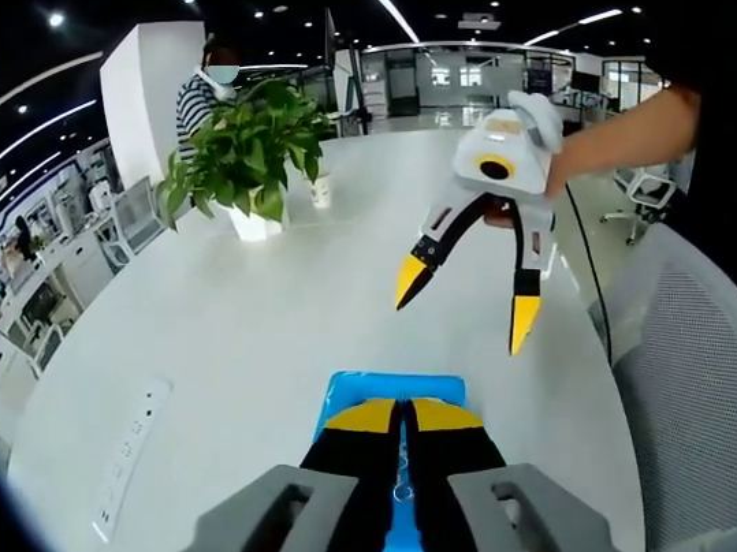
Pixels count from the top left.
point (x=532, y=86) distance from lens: 4.105 m
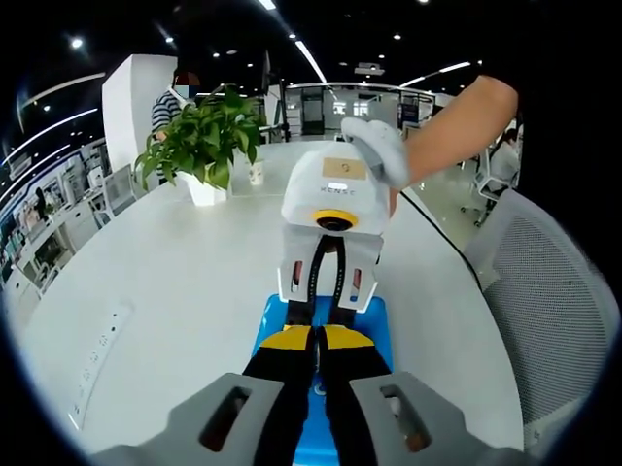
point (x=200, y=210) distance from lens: 0.536 m
